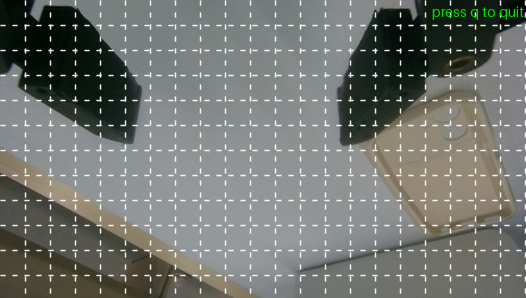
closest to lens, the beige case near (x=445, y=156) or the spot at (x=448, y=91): the spot at (x=448, y=91)
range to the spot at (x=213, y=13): 177 mm
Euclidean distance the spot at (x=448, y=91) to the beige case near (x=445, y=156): 66 mm
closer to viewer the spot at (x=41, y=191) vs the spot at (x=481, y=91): the spot at (x=481, y=91)
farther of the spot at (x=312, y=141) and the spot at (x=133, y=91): the spot at (x=312, y=141)
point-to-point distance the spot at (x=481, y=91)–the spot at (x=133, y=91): 225 mm
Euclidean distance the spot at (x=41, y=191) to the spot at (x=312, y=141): 389 mm
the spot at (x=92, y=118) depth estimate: 76 mm
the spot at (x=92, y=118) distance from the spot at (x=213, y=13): 130 mm
